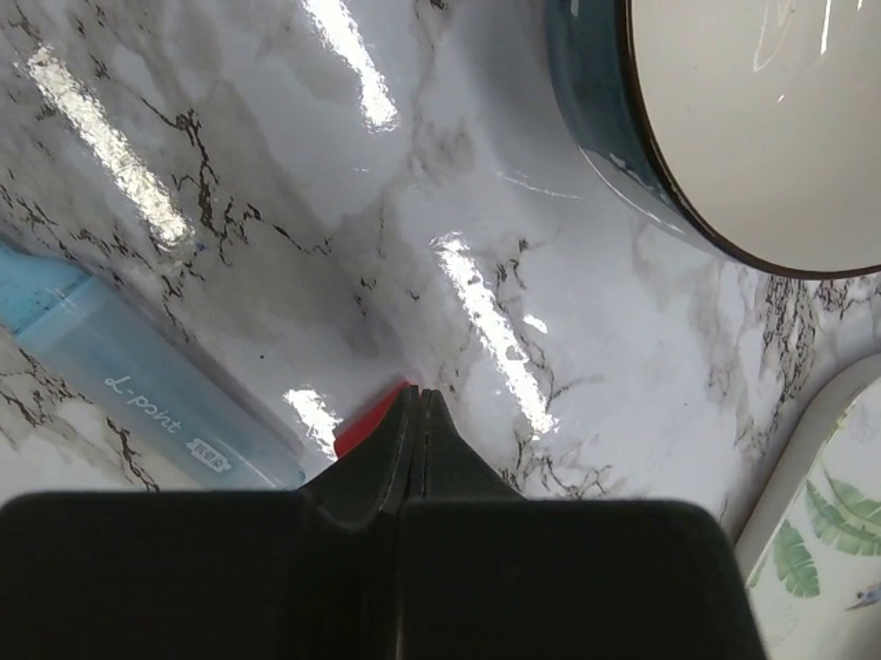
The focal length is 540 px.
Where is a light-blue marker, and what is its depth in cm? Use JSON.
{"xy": [62, 315], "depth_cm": 12.2}
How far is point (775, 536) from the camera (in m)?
0.232
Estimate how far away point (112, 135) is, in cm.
12.2
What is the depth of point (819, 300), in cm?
19.3
